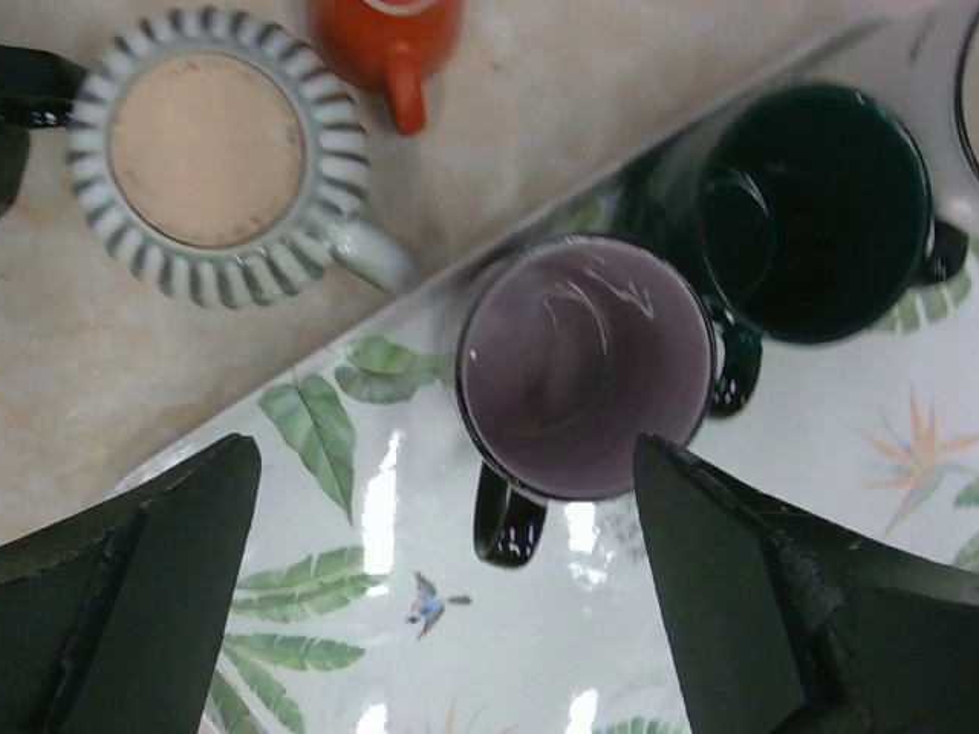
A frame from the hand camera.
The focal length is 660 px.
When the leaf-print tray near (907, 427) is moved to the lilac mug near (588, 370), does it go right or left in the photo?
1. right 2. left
2. left

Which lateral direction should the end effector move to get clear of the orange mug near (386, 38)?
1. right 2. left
1. right

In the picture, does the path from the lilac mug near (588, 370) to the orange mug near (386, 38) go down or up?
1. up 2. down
1. up

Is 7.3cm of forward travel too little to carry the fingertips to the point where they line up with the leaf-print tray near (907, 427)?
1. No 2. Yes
2. Yes

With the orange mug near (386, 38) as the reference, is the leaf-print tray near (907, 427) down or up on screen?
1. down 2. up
1. down

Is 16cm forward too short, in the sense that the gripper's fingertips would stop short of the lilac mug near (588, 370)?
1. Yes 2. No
2. No

